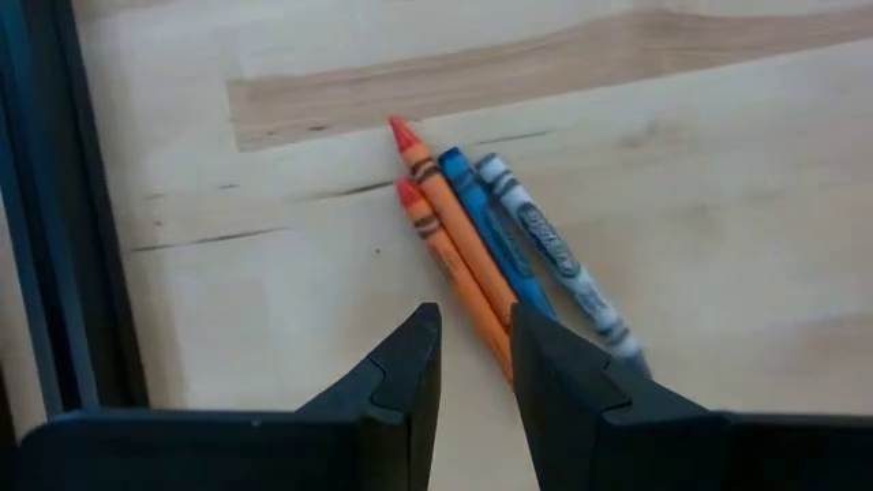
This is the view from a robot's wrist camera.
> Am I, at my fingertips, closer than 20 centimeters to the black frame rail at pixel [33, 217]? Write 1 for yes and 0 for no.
1
